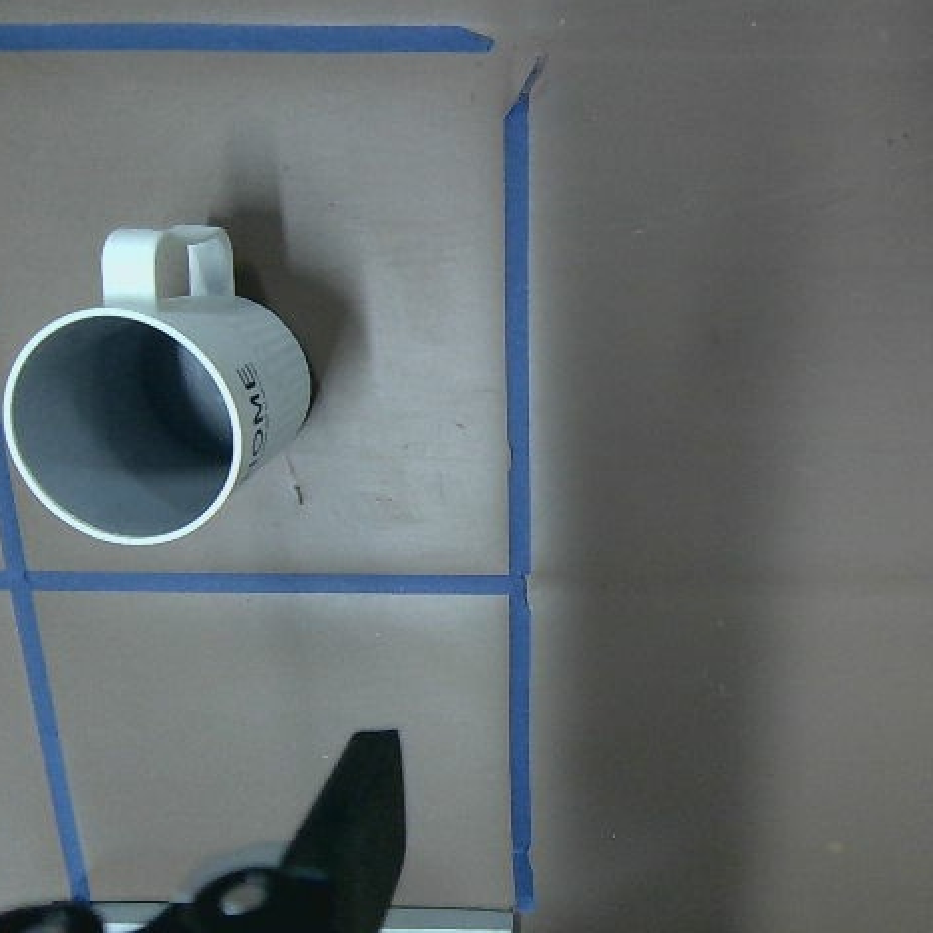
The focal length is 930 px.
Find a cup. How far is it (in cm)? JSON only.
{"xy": [148, 400], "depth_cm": 40.4}
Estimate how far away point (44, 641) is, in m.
0.452
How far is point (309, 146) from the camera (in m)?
0.385
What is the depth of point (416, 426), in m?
0.421
